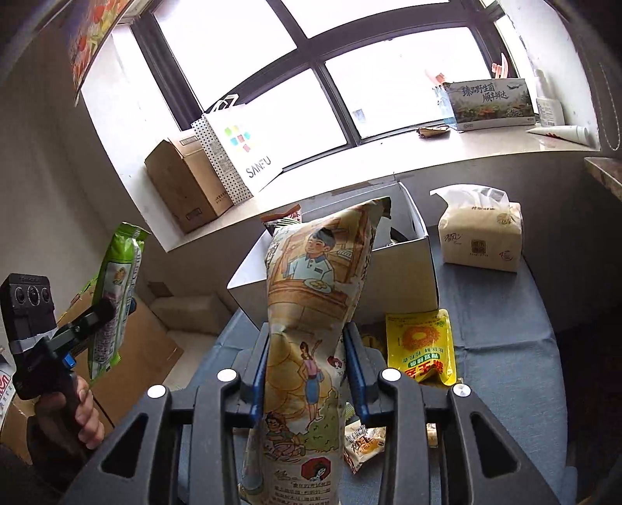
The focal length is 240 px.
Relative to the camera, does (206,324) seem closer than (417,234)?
No

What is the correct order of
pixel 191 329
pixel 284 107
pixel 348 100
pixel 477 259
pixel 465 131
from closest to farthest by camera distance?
pixel 477 259 → pixel 465 131 → pixel 348 100 → pixel 284 107 → pixel 191 329

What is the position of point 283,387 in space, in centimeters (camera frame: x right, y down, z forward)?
(-0.9, 4.4, 8.1)

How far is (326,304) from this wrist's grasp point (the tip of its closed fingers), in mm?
42

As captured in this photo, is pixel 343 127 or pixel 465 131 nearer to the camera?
pixel 465 131

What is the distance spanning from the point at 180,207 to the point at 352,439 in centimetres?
100.1

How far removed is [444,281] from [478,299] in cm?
6.7

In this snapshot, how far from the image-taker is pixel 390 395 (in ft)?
0.231

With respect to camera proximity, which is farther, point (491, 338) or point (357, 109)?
point (357, 109)

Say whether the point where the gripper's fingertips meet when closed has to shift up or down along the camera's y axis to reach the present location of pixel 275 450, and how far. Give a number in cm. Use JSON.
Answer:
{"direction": "down", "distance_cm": 3.2}

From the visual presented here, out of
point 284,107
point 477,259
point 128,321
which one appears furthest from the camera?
point 284,107

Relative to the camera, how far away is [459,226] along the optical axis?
0.962 ft

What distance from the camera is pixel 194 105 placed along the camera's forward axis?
97.7cm

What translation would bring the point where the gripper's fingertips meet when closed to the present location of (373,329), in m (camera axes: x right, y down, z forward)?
(0.093, 0.050, 0.192)

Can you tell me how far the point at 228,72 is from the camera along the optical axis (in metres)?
0.843

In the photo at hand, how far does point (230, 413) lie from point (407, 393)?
0.059 m

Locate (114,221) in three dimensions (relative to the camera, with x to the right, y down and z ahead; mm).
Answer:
(-984, -245, 920)

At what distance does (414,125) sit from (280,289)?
99.6 centimetres

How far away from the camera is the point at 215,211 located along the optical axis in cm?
86.1

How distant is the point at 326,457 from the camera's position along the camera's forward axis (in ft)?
0.233

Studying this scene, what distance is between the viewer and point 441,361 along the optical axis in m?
0.209

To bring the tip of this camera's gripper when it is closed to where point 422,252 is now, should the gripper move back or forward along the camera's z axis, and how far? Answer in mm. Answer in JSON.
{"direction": "forward", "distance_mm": 117}

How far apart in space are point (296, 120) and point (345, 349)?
1.101 metres

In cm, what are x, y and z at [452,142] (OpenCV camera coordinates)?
(36.7, -31.8, 45.7)

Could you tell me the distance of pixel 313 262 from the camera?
0.316 feet

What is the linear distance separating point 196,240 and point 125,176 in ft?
1.519

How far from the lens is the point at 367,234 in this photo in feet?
0.336
